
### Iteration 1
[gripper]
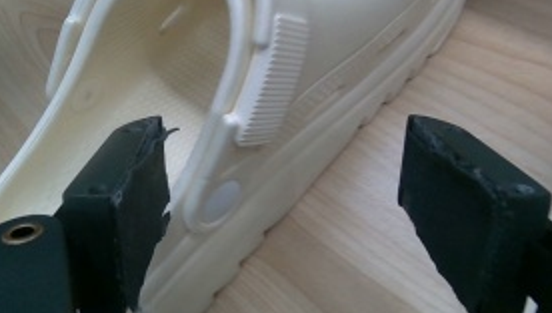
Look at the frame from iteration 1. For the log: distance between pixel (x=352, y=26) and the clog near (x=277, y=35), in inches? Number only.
1.8
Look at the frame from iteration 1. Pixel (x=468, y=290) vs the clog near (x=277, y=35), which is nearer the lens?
pixel (x=468, y=290)

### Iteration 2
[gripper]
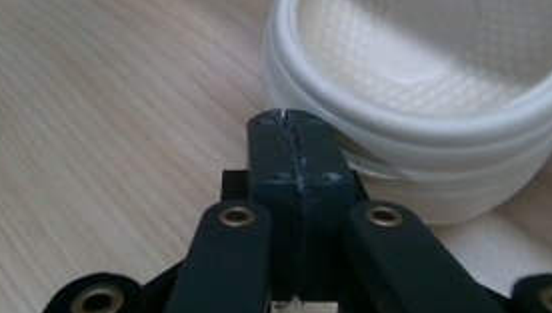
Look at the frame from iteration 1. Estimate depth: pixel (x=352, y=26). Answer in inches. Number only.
5.8

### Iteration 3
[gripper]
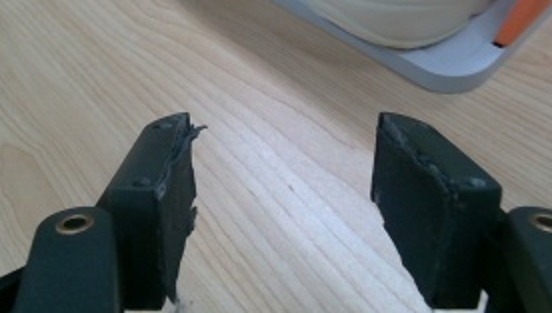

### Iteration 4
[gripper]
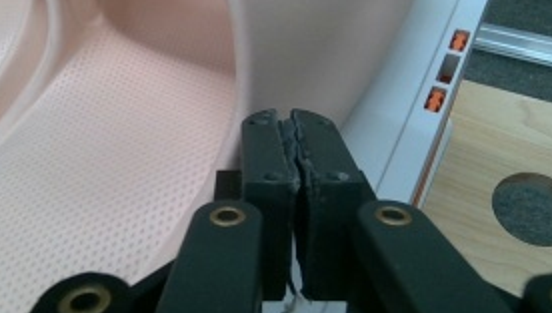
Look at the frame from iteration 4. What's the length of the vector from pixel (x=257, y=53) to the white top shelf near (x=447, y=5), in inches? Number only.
4.0
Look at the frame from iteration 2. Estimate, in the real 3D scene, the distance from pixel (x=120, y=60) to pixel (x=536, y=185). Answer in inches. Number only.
6.6
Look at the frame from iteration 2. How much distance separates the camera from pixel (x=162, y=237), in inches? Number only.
6.0
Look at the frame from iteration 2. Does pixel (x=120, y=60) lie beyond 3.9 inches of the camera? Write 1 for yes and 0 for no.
1
